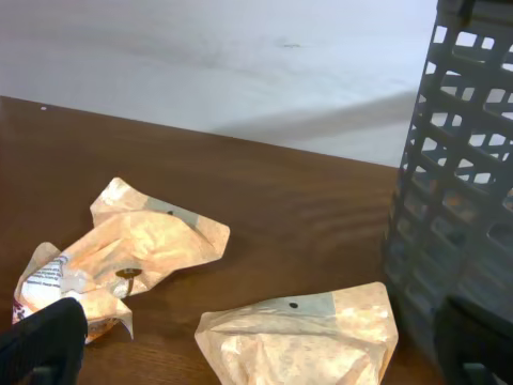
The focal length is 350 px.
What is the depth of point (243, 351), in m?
0.215
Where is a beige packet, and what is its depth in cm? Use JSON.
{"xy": [317, 338], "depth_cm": 23.1}
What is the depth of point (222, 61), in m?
0.569
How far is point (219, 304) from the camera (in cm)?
30.6
